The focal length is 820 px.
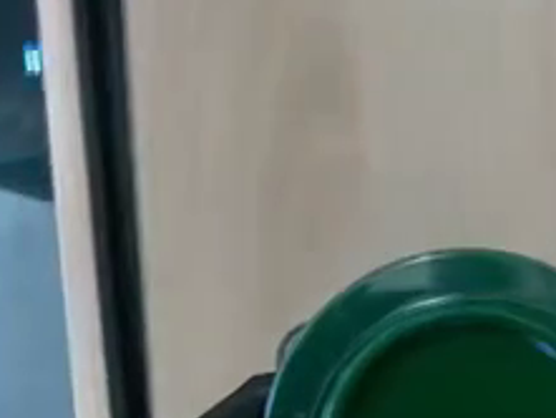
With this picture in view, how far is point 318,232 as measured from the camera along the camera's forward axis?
240 mm

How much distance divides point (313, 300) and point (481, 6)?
99mm

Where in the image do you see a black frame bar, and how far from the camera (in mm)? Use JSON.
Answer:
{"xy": [104, 162], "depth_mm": 282}

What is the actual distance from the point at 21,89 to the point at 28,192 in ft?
0.46

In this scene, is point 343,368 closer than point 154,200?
Yes

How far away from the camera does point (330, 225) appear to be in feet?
0.79

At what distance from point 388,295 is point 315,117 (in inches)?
6.57

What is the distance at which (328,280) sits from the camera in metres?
0.24

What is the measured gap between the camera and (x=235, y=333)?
24.3 cm

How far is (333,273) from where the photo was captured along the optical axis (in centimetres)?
23.7

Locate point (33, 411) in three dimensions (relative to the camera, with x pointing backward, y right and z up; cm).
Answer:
(-119.4, -34.2, -29.0)

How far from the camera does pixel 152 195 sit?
0.839 ft

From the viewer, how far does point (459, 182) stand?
0.23 m

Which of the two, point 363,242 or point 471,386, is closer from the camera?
point 471,386

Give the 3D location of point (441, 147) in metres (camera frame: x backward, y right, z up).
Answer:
(-0.235, 0.048, 0.018)

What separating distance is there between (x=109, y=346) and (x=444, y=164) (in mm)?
119

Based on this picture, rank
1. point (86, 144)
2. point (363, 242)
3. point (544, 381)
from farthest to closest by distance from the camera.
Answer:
1. point (86, 144)
2. point (363, 242)
3. point (544, 381)

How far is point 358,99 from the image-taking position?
243 mm
